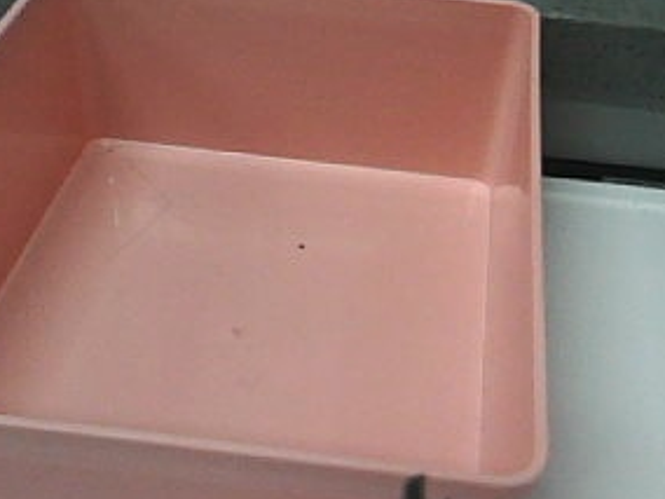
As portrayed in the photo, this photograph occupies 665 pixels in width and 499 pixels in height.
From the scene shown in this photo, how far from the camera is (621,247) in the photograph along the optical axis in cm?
58.1

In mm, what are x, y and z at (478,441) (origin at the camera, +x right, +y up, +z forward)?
(59, -78, 464)

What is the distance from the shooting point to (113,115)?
2.043 ft

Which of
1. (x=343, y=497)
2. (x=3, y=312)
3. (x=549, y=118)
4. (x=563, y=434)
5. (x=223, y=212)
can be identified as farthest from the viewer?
(x=549, y=118)

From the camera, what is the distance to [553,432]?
474 mm

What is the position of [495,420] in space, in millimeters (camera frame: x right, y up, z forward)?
(60, -63, 423)

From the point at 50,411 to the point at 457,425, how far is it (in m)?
0.165

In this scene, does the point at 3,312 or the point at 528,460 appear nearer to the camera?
the point at 528,460

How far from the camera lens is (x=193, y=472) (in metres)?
0.326

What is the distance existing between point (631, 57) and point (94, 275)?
290mm

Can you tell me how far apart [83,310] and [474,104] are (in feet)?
0.737

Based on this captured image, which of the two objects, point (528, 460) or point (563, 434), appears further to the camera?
point (563, 434)

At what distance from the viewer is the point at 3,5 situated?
615mm

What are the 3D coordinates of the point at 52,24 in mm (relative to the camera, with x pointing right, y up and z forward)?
(-135, 108, 570)

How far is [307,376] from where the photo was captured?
0.492 m

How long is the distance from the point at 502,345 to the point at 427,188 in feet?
0.588

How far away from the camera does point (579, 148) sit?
24.94 inches

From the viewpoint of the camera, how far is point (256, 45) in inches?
23.24

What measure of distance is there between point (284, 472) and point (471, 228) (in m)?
0.288

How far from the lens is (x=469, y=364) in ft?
1.651

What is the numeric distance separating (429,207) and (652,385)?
0.157 m

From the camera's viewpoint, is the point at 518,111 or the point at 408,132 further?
the point at 408,132

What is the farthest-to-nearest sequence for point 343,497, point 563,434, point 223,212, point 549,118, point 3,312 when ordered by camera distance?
point 549,118 → point 223,212 → point 3,312 → point 563,434 → point 343,497
